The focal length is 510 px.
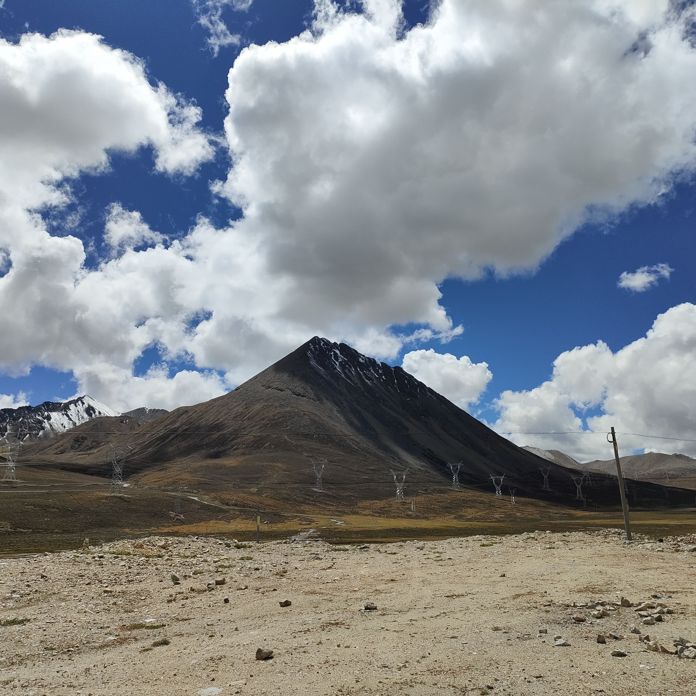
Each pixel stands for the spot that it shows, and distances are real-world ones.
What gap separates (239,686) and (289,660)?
1.79 meters

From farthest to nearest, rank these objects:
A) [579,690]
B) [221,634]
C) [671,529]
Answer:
1. [671,529]
2. [221,634]
3. [579,690]

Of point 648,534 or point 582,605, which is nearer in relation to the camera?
point 582,605

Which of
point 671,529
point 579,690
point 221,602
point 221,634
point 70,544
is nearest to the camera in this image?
point 579,690

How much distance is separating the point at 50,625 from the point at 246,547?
29.3 m

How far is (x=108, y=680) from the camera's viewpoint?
1145cm

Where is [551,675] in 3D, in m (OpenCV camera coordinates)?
(4.16, 6.69, 10.41)

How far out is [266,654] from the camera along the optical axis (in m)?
12.4

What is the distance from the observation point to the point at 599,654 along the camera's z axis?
11492mm

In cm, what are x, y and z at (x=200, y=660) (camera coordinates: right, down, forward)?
(-363, 772, 1255)

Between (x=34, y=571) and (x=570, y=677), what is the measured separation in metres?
28.1

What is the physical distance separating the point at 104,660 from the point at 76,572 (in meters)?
16.6

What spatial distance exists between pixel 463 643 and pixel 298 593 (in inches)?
404

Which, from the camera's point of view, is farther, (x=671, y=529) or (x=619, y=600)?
(x=671, y=529)

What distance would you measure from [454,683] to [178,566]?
24.2 metres

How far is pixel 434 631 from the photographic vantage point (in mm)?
14273

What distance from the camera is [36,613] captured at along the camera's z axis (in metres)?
18.7

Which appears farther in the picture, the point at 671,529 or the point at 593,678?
the point at 671,529

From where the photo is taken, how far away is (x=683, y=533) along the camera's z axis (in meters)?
59.2

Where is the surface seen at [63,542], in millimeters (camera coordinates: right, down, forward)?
(-32605, 22293, 58406)

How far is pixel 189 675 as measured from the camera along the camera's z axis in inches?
454

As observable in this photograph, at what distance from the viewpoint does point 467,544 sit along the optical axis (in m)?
42.9

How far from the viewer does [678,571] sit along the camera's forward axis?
2362cm
